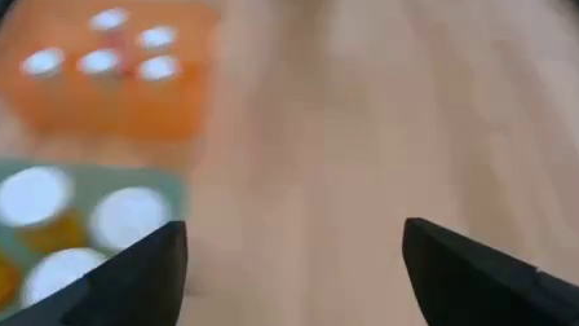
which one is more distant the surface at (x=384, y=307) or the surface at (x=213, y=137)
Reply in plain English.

The surface at (x=213, y=137) is farther.

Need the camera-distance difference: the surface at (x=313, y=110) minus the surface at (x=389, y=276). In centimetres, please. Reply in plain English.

Around 9.9 cm deeper.

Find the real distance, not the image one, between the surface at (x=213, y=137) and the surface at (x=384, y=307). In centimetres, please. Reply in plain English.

Looks like 20.9 cm.

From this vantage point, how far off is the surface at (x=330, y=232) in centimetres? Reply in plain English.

Its depth is about 35.0 cm.

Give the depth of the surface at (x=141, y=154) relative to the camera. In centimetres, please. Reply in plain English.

Close to 37.0 cm.

